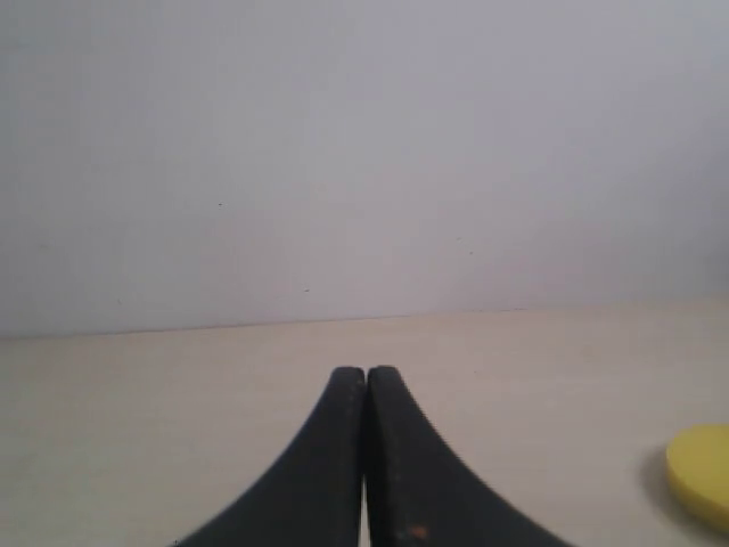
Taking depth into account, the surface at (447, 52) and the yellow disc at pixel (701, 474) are 0.465 meters apart.
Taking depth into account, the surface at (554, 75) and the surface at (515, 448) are 0.405 meters apart.
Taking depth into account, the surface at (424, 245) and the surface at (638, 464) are 0.345 meters apart.
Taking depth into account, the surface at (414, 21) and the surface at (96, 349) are 0.557 meters apart.
